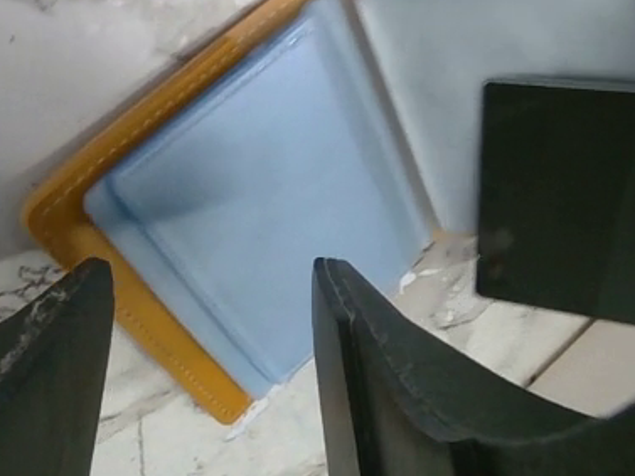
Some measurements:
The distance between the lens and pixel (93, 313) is 12 centimetres.
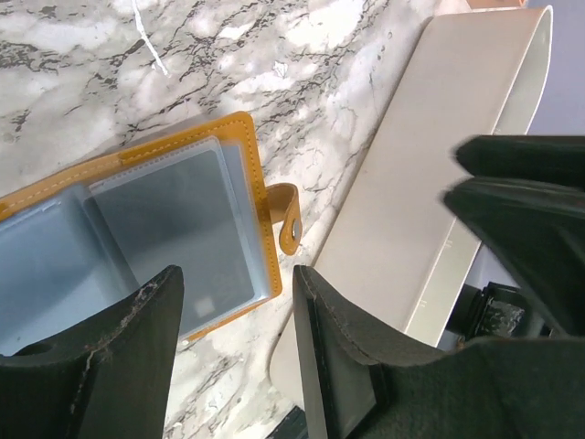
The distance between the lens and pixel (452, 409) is 4 centimetres.
